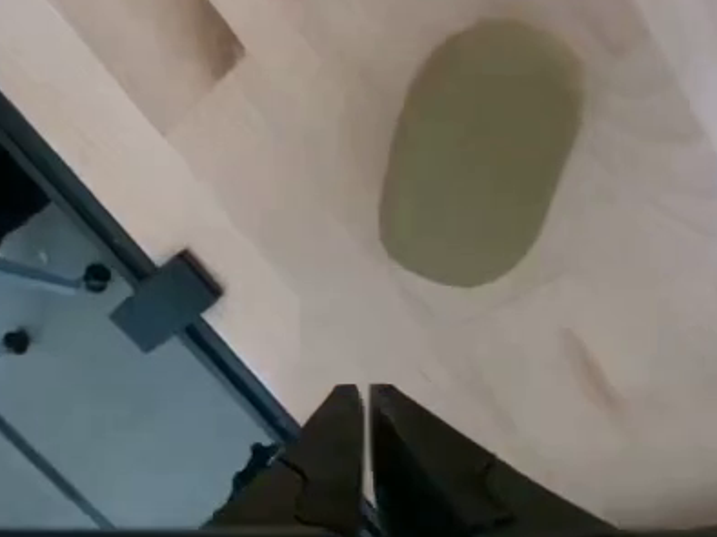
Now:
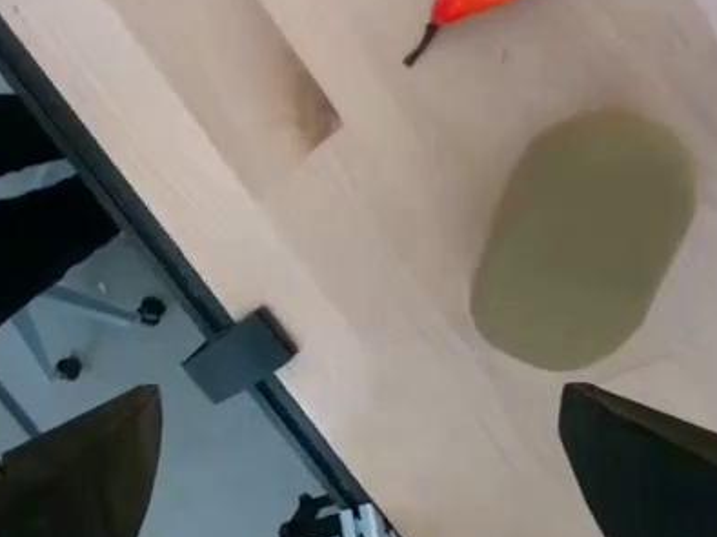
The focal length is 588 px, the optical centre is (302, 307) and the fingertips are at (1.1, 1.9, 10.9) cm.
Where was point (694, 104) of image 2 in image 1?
[580, 11]
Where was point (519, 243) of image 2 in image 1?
[415, 159]
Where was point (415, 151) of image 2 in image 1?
[319, 77]
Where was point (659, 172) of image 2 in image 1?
[546, 81]
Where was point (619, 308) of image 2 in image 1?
[515, 218]
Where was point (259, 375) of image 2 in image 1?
[187, 320]
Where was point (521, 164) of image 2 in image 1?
[418, 82]
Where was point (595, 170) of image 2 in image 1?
[485, 80]
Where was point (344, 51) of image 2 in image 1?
out of view
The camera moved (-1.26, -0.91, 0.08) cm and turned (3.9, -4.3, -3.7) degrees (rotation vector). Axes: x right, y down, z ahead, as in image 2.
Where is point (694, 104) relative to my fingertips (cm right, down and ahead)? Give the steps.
In image 1: (580, 11)
Lens distortion: small
Corrected for the turn = (580, 11) rotated by (-3.9, 4.3, 3.7) degrees = (644, 69)
Parallax in x = 644 − 694 = -50 px
Pixels from centre = 644 − 302 = 342 px
Depth = (focal length × move right − pixels from centre × move ahead) / parallax = (588 × (-1.26) − 342 × 0.08) / (-50) = (-740.88 − 27.36) / (-50) = -768.24 / (-50) = 15.4 cm
Right of the camera ≈ 10.4 cm
Down from the camera ≈ -5.4 cm
Offset = (right, down, depth) − fingertips = (10.4, -5.4, 15.4) − (1.1, 1.9, 10.9) = (9.3, -7.3, 4.5) cm
Is that point where the fingertips would close? no
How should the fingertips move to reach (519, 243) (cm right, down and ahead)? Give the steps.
In image 1: (415, 159)
Lens distortion: small
Corrected for the turn = (415, 159) rotated by (-3.9, 4.3, 3.7) degrees = (468, 208)
Parallax in x = 468 − 519 = -51 px
Pixels from centre = 468 − 302 = 166 px
Depth = (focal length × move right − pixels from centre × move ahead) / parallax = (588 × (-1.26) − 166 × 0.08) / (-51) = (-740.88 − 13.28) / (-51) = -754.16 / (-51) = 14.8 cm
Right of the camera = (x − centre x) × depth / focal length = (519 − 302) × 14.8 / 588 = 5.5 cm
Down from the camera = (y − centre y) × depth / focal length = (243 − 307) × 14.8 / 588 = -1.6 cm
Offset = (right, down, depth) − fingertips = (5.5, -1.6, 14.8) − (1.1, 1.9, 10.9) = (4.4, -3.5, 3.9) cm
Is that point where the fingertips would close? no
